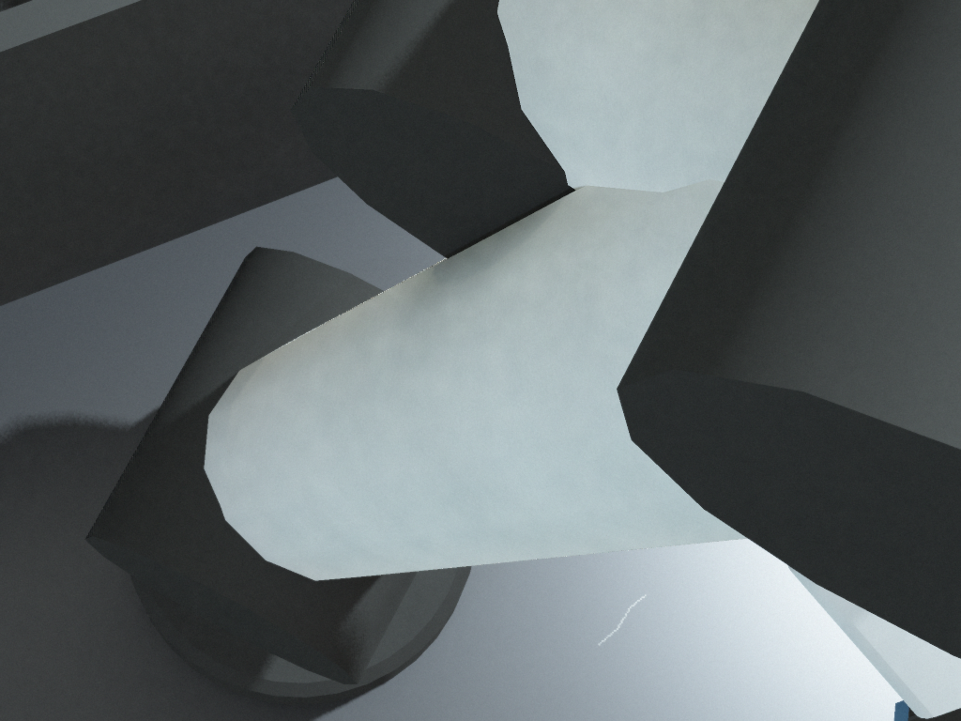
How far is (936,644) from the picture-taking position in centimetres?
31.7

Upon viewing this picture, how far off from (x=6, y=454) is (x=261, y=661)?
0.116 meters

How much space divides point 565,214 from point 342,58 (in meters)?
0.058

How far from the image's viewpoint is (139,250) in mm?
848

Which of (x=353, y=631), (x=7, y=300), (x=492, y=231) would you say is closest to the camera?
(x=492, y=231)

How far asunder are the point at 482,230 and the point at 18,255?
14.17 inches

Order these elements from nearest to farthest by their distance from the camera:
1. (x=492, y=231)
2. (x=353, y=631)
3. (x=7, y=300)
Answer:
(x=492, y=231) → (x=353, y=631) → (x=7, y=300)

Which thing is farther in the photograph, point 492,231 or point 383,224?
point 383,224

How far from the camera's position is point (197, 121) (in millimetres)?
747

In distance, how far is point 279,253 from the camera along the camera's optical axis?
700 mm

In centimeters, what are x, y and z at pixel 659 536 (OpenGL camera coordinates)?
(2.9, -2.8, -41.3)

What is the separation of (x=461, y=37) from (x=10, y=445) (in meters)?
0.443

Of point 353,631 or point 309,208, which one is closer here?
point 353,631

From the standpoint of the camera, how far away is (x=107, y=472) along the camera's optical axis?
834 millimetres

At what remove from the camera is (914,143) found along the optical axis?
255 millimetres

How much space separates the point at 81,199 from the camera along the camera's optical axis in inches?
30.38

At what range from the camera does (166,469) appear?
68.2 centimetres

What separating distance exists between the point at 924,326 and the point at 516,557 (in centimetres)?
25.5

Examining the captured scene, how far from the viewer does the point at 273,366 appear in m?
0.624

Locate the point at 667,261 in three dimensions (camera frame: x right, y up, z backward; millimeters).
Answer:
(25, 13, -342)

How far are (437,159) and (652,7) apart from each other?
0.306 ft

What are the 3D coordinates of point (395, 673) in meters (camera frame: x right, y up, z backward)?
(-0.027, -0.099, -0.812)

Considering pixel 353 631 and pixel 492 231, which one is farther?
pixel 353 631
